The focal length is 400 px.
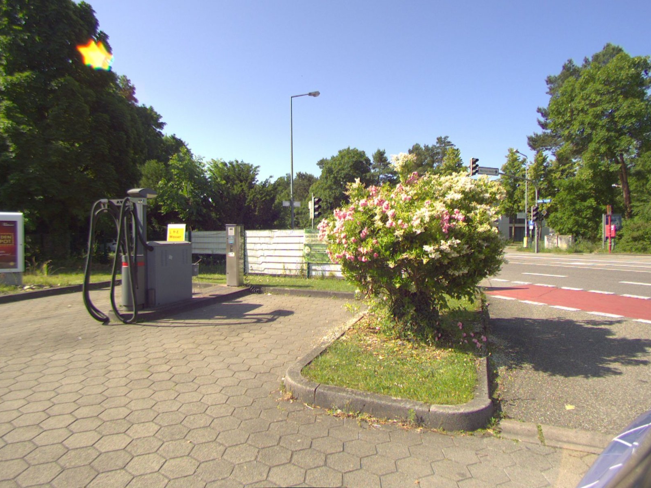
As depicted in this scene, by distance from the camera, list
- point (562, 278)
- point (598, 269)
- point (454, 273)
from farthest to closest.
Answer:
point (598, 269)
point (562, 278)
point (454, 273)

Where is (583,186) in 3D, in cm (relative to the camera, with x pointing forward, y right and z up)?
(3478, 2136, 465)

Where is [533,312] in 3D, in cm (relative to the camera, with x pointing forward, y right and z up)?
(766, 380, -122)

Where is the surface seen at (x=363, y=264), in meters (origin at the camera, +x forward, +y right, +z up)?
(5.51, 0.52, -0.27)

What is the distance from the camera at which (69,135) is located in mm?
13129

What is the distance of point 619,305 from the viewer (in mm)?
8205

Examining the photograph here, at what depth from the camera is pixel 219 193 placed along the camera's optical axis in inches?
777

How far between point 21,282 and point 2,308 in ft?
8.82

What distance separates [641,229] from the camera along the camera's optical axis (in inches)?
1166

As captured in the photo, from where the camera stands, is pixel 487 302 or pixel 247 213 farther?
pixel 247 213

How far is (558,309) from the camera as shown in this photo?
7.95 m

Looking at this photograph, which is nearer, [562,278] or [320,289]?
[320,289]

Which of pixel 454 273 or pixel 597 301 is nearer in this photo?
pixel 454 273

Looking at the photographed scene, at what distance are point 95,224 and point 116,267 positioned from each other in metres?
0.84

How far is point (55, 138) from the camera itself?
12882 mm

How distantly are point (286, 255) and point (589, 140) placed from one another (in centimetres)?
3385

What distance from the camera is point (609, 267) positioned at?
14.4 meters

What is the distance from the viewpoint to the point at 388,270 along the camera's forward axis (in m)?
4.97

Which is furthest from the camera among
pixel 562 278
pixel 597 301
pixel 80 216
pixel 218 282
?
pixel 80 216

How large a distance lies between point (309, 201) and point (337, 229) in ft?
59.4

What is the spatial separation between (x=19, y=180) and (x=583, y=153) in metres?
43.1

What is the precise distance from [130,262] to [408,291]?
4.36 meters

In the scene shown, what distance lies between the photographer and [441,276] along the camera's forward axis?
18.1ft
